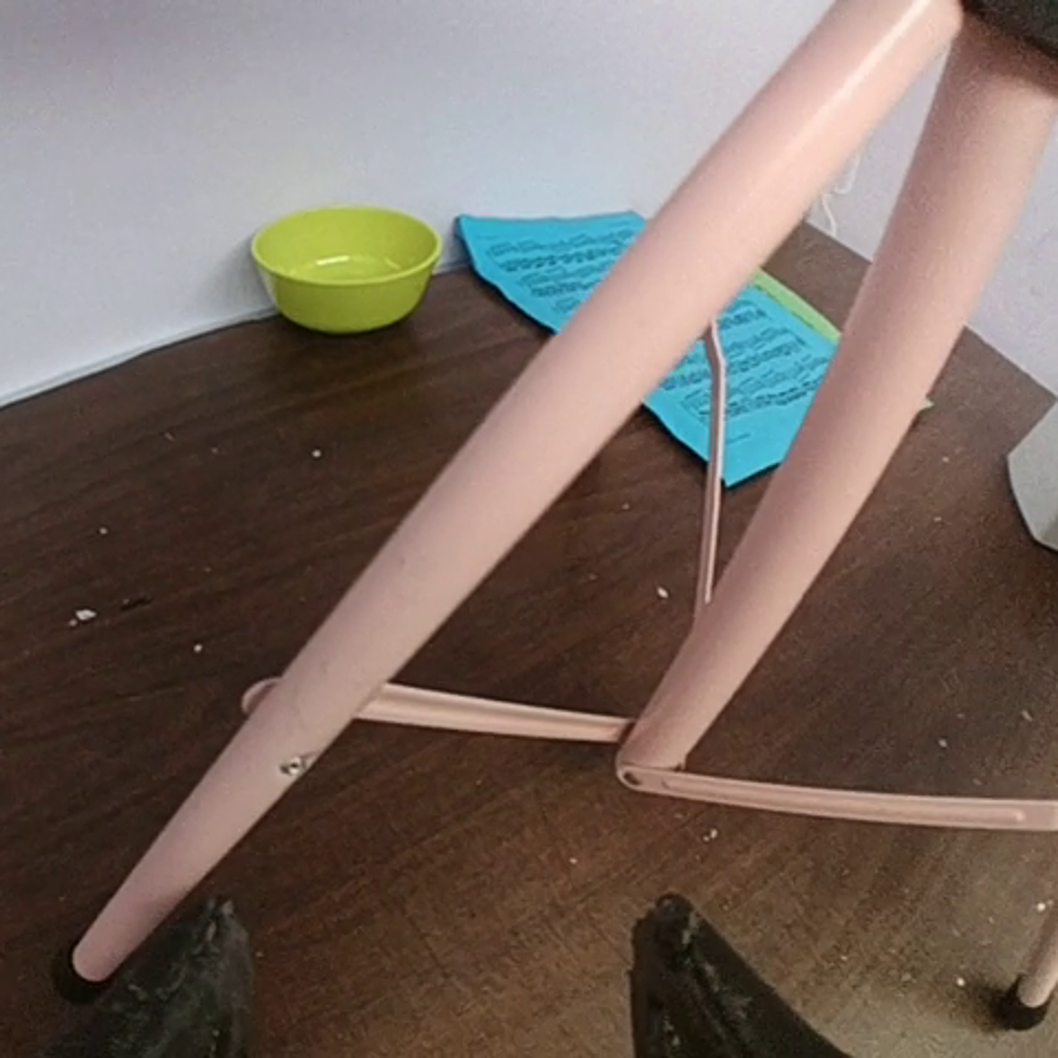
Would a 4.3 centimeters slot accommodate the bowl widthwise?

no

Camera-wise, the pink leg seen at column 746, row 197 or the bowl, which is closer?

pink leg

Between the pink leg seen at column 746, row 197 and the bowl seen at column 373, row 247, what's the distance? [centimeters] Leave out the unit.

42.9

